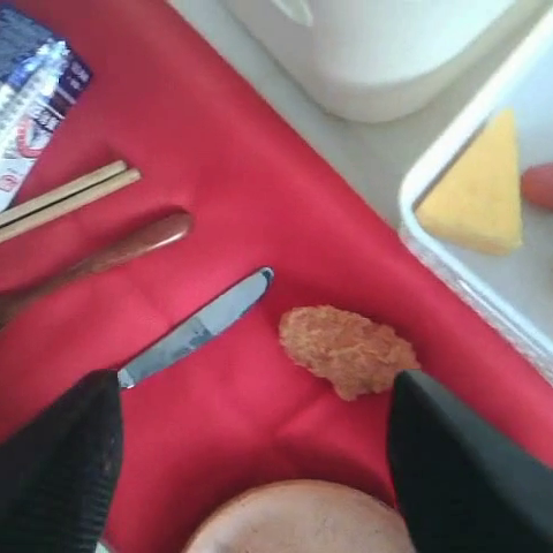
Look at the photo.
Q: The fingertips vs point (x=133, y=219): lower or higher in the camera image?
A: lower
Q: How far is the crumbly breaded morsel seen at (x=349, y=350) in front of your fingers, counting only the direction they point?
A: roughly 14.2 centimeters
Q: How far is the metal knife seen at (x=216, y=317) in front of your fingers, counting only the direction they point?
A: roughly 17.9 centimeters
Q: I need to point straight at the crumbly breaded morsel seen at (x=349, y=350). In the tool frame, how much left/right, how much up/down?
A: 4.7 centimeters to the right and 6.7 centimeters down
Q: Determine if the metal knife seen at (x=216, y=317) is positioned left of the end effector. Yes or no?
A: yes
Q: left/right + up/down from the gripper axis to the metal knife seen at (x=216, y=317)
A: 2.0 centimeters to the left and 6.8 centimeters down
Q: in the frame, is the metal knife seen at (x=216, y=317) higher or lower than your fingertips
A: higher
